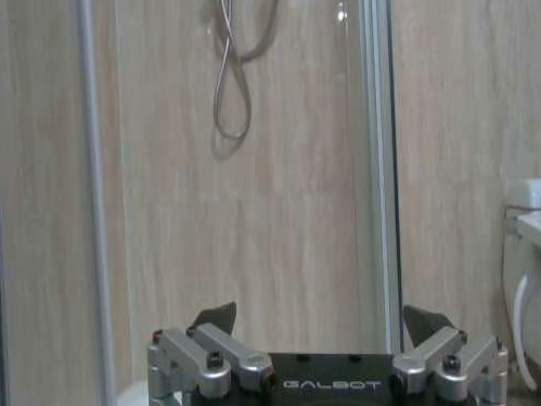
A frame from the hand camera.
Operator: At what distance from the camera does pixel (221, 72) appear (inches)? Digits only.
Robot: 47.6
Operator: I need to know which is nearer the camera, pixel (217, 140) or pixel (369, 139).
Robot: pixel (369, 139)
Operator: Tell me the distance from the viewpoint to pixel (314, 276). Give it in inches. Digits only.
Robot: 45.9
Operator: How far is pixel (217, 140) from pixel (343, 231) (inches)? Digits only.
Robot: 18.8
Operator: In this photo, does pixel (274, 255) lie less than 35 in from the point the shot was taken from? Return a boolean.
Robot: False
Operator: What distance is pixel (335, 212) from the camera at (inches)? Digits only.
Robot: 45.3
Operator: Checking: how far is pixel (343, 231) from my camera right now (inches)? Digits only.
Robot: 45.1
Operator: Calculate the distance from pixel (369, 139) to pixel (335, 212). Give it in inches. Digits only.
Robot: 17.2
